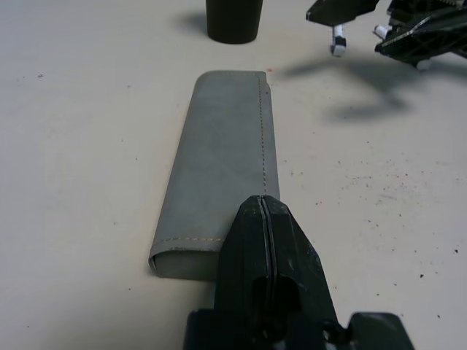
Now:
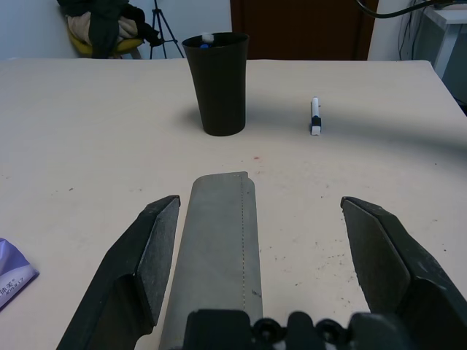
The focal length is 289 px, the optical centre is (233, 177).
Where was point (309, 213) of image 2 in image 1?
[331, 131]
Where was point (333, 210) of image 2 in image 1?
[357, 132]
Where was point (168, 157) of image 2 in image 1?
[164, 56]
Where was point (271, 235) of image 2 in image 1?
[286, 148]
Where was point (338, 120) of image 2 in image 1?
[363, 46]
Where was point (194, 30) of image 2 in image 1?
out of view
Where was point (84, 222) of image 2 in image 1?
[55, 111]
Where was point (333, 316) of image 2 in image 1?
[360, 238]
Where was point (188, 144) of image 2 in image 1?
[189, 47]
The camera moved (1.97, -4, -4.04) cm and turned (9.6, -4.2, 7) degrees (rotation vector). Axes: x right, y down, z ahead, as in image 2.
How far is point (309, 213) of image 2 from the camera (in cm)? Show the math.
In image 1: (331, 131)
Lens distortion: small
With the camera's turn undone = (331, 131) rotated by (-9.6, 4.2, -7) degrees = (350, 166)
Shift in y = 166 - 213 = -47 px
Pixels from centre = 166 - 177 = -11 px
Depth = (focal length * move down - pixels from centre * move ahead) / shift = (289 * (-4) - (-11) * (-4.04)) / (-47) = (-1156 - 44.44) / (-47) = -1200.44 / (-47) = 25.5 cm
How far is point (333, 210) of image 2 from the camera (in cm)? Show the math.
In image 1: (357, 132)
Lens distortion: small
With the camera's turn undone = (357, 132) rotated by (-9.6, 4.2, -7) degrees = (377, 164)
Shift in y = 164 - 210 = -46 px
Pixels from centre = 164 - 177 = -13 px
Depth = (focal length * move down - pixels from centre * move ahead) / shift = (289 * (-4) - (-13) * (-4.04)) / (-46) = (-1156 - 52.52) / (-46) = -1208.52 / (-46) = 26.3 cm
